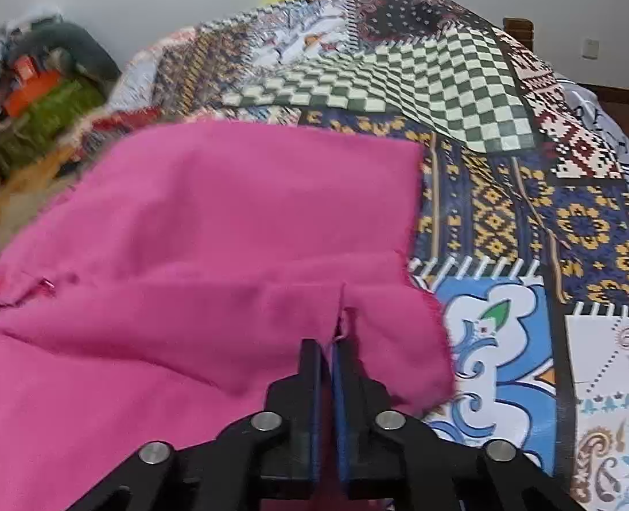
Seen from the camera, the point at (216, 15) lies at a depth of 116.4 cm.
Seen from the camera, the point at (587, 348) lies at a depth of 12.1 cm.
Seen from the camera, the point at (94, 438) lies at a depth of 10.4 cm.
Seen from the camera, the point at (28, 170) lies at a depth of 71.0 cm.
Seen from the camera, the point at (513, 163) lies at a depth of 23.6 cm.
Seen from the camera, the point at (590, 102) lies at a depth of 24.5 cm.
